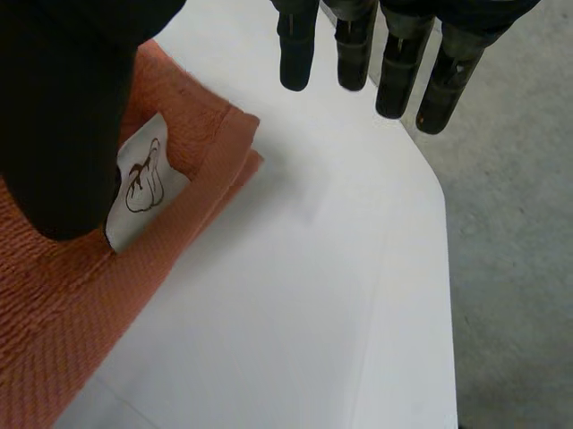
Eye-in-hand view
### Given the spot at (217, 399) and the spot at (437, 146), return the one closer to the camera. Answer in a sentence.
In this photo, of the spot at (217, 399) and the spot at (437, 146), the one closer to the camera is the spot at (217, 399).

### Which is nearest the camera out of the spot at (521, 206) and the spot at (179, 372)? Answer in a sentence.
For the spot at (521, 206) versus the spot at (179, 372), closer to the camera is the spot at (179, 372).

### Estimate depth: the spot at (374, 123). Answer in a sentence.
The spot at (374, 123) appears at a camera distance of 0.455 m.

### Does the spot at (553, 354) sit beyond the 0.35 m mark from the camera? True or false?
True

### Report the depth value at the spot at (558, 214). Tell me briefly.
The depth at the spot at (558, 214) is 0.559 m.

